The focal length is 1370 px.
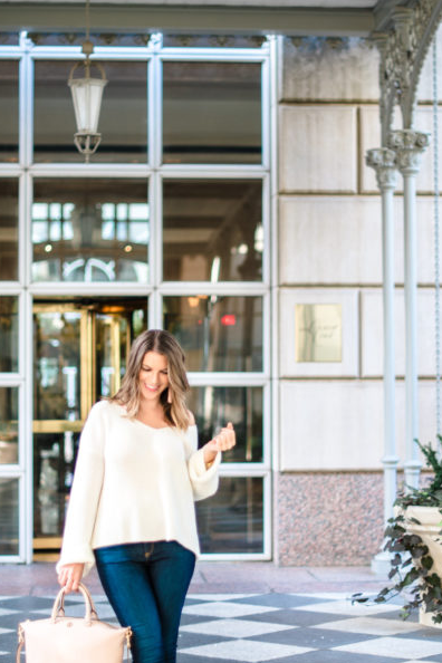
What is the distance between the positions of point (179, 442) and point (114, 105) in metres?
7.68

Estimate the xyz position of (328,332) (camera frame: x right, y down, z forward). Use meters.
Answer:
(0.94, 0.01, 11.94)

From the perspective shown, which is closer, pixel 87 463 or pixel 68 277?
pixel 87 463

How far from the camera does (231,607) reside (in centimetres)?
961

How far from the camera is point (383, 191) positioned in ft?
37.3

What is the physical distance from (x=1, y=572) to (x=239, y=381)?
8.68 ft

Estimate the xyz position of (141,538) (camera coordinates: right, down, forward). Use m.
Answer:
(-0.29, 0.74, 4.88)

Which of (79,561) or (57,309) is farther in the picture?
(57,309)

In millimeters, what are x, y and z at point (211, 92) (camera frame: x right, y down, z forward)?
(-85, -2162, 12372)

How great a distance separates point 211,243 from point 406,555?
10.7ft

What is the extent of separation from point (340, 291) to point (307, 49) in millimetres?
2160

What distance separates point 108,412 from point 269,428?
7187mm

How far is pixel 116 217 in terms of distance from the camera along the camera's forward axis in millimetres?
12238

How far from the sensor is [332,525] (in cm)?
1181

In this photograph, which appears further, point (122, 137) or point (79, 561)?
point (122, 137)

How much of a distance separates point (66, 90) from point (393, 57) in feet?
9.88

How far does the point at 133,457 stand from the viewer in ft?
16.3

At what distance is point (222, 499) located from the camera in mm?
12196

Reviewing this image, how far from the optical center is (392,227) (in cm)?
1138

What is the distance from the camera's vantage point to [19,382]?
39.8 feet

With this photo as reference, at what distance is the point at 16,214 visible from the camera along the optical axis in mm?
12189
